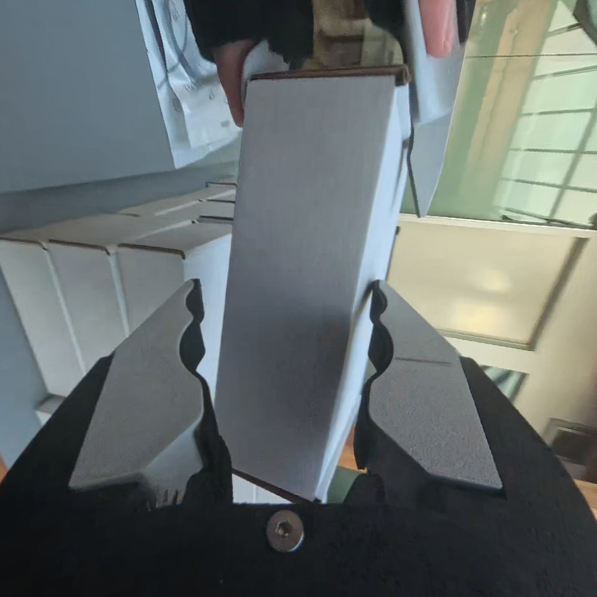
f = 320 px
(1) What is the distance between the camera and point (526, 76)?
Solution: 2.034 metres or so.
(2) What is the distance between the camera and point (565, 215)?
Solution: 2.279 metres or so.
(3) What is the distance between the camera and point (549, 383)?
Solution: 2.700 metres or so.
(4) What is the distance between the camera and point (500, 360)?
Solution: 2.724 metres or so.
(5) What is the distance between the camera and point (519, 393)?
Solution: 2.808 metres or so.
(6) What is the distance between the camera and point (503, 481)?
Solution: 0.061 metres or so.
